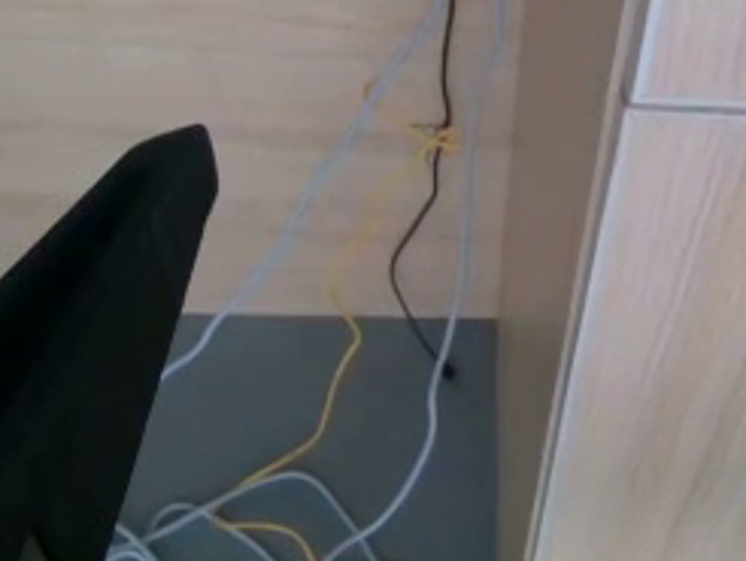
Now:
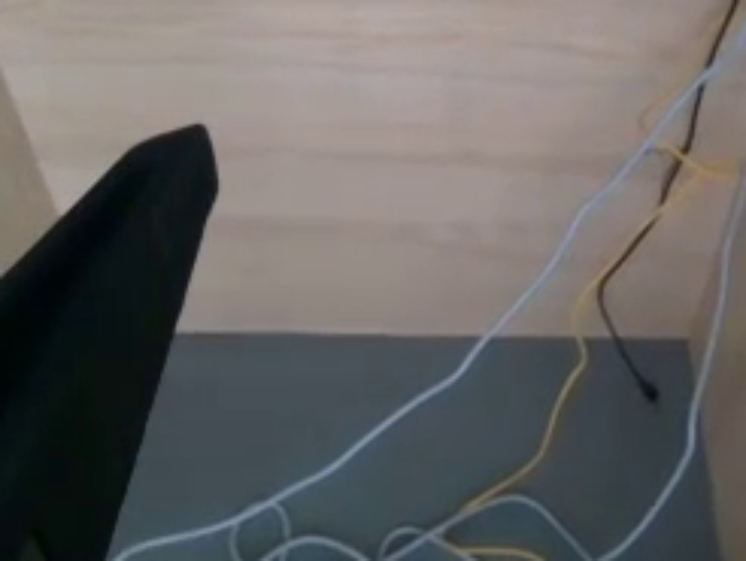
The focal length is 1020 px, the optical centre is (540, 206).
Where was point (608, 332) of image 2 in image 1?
[400, 311]
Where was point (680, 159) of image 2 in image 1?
[430, 133]
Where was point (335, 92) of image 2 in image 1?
[82, 63]
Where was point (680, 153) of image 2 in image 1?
[434, 128]
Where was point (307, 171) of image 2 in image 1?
[73, 144]
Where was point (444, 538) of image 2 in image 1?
[215, 513]
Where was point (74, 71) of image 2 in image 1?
out of view
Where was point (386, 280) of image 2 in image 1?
hidden
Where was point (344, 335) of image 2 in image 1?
hidden
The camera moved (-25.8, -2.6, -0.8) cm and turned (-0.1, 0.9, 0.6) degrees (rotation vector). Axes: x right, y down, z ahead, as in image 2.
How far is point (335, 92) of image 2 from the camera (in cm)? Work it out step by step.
In image 1: (82, 63)
Lens distortion: small
With the camera's turn undone = (82, 63) rotated by (0.1, -0.9, -0.6) degrees = (61, 65)
Parallax in x = 61 − 335 = -274 px
Pixels from centre = 61 − 540 = -479 px
Depth = (focal length × move right − pixels from centre × move ahead) ÷ parallax = (1020 × (-25.8) − (-479) × (-0.8)) ÷ (-274) = (-26316 − 383.2) ÷ (-274) = -26699.2 ÷ (-274) = 97.4 cm
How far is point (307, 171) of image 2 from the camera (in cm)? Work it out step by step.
In image 1: (73, 144)
Lens distortion: small
With the camera's turn undone = (73, 144) rotated by (0.1, -0.9, -0.6) degrees = (53, 147)
Parallax in x = 53 − 307 = -254 px
Pixels from centre = 53 − 540 = -487 px
Depth = (focal length × move right − pixels from centre × move ahead) ÷ parallax = (1020 × (-25.8) − (-487) × (-0.8)) ÷ (-254) = (-26316 − 389.6) ÷ (-254) = -26705.6 ÷ (-254) = 105.1 cm
